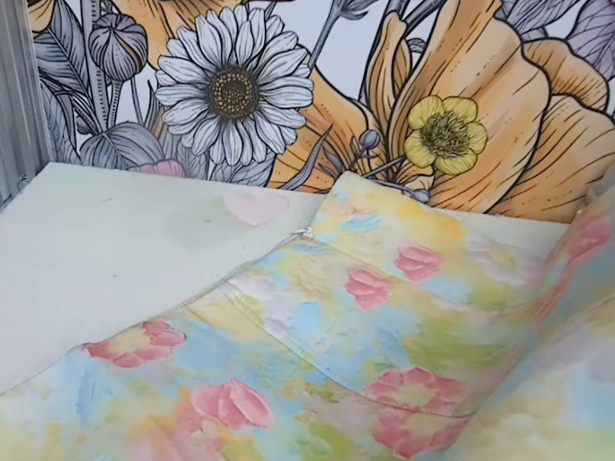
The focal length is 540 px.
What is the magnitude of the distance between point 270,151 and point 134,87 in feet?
0.42

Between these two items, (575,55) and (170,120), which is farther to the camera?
(170,120)

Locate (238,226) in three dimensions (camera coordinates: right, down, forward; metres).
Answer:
(-0.055, -0.002, 0.396)

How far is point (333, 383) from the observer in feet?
0.89

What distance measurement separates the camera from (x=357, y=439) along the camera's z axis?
240mm

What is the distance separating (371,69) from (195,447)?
31.6 cm

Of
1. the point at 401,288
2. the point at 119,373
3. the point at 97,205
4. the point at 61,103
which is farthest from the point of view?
the point at 61,103

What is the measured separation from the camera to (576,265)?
0.30 metres

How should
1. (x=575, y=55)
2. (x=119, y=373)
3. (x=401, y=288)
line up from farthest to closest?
(x=575, y=55)
(x=401, y=288)
(x=119, y=373)

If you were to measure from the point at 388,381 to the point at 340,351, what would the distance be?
30 mm

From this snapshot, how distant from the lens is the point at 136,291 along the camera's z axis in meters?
0.32

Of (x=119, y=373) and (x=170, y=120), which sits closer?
(x=119, y=373)

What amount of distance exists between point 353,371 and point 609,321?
4.93 inches

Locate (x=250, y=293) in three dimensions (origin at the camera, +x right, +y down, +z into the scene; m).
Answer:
(-0.036, 0.035, 0.309)

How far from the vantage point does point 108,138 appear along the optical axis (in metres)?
0.47

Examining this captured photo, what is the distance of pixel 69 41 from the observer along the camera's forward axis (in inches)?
17.11

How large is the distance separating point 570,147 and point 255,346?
30.0 centimetres

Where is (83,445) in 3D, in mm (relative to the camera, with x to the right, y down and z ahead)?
(-88, 79, 191)

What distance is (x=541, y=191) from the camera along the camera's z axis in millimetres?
472

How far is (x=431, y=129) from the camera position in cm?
45.7

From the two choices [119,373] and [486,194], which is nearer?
[119,373]

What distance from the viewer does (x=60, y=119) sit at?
18.41 inches

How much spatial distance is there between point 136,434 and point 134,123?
33.0 centimetres
